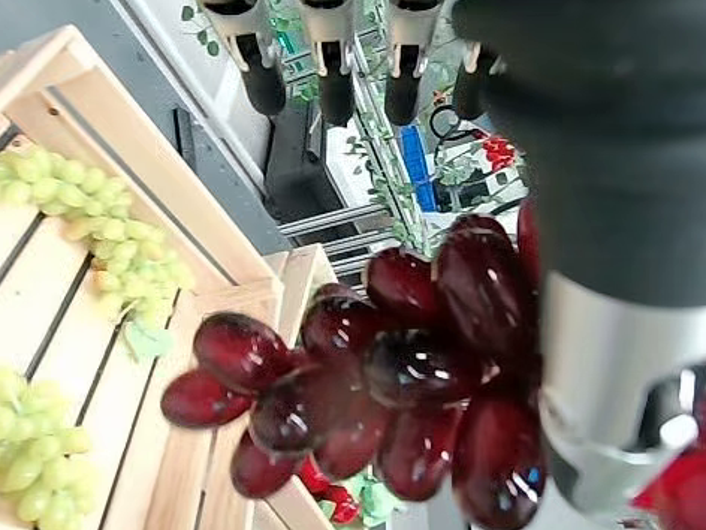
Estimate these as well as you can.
How do the point at (353,373) and the point at (596,343) compare, which is closer to the camera?
A) the point at (353,373)
B) the point at (596,343)
B
Assess if the point at (86,159) is at a larger distance from the camera than the point at (424,24).
A) Yes
B) No
A
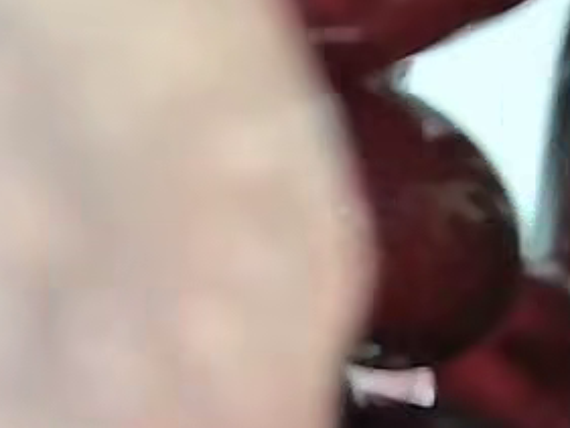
Assess if the point at (552,234) is at a larger distance from the camera than the point at (209,230).
A) No
B) Yes
B
